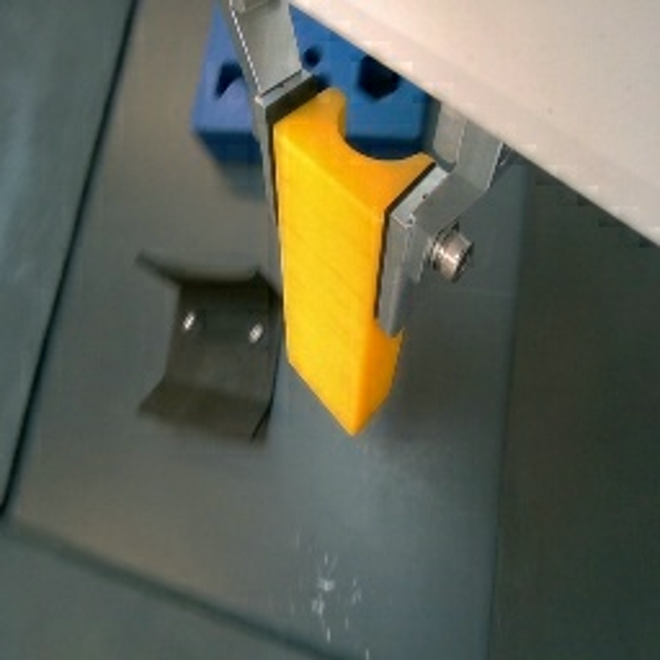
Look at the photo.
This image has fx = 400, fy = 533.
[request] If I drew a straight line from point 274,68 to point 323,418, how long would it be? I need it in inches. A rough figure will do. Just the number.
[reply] 11
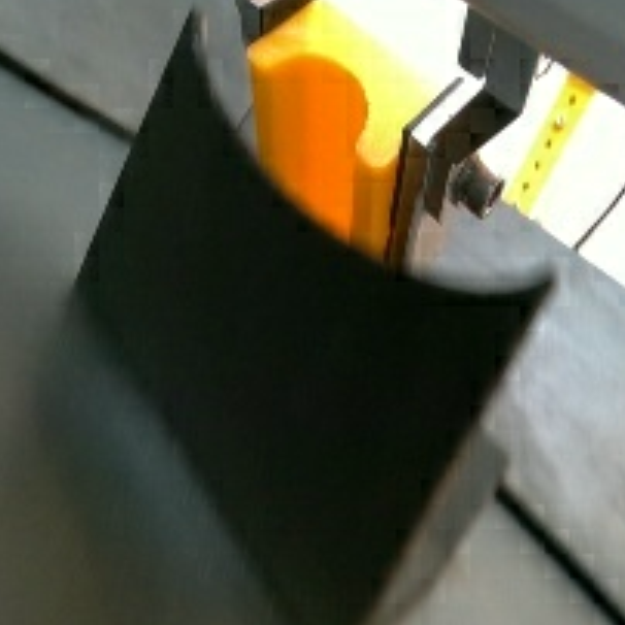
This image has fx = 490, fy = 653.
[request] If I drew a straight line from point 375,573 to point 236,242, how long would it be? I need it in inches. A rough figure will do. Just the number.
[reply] 3
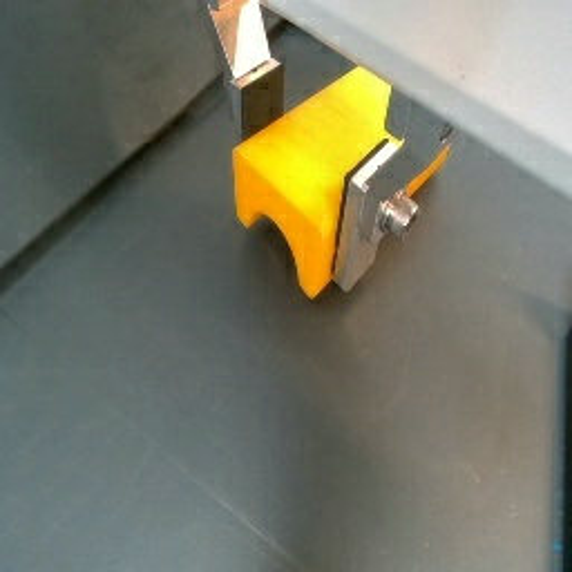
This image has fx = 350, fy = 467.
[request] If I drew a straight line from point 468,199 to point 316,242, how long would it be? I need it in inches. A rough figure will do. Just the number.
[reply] 4
